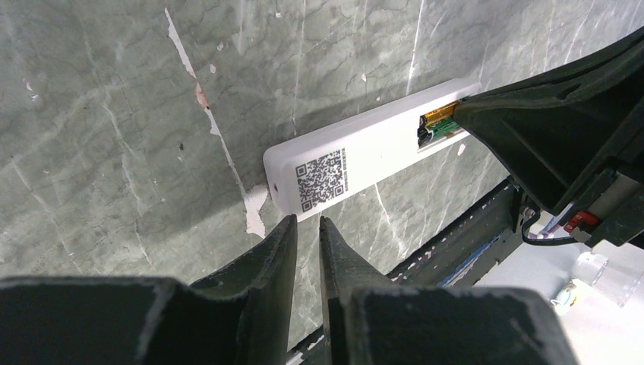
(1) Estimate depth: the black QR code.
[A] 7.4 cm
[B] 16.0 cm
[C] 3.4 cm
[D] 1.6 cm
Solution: B
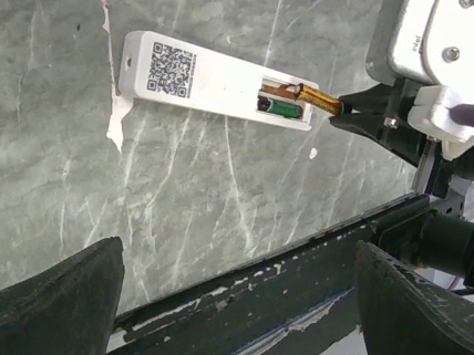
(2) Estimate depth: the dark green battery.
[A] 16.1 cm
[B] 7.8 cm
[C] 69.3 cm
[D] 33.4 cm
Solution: D
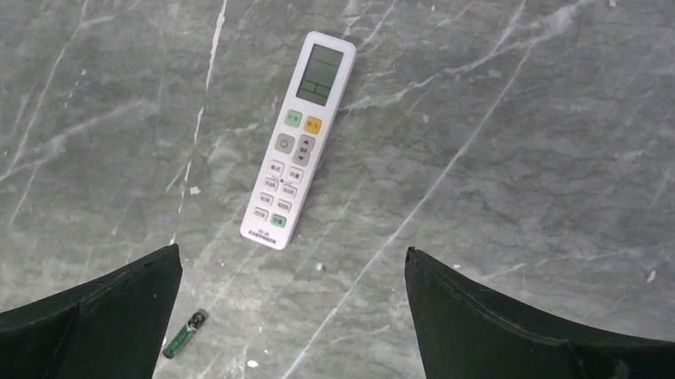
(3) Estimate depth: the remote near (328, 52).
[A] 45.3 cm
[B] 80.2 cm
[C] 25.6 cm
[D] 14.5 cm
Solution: C
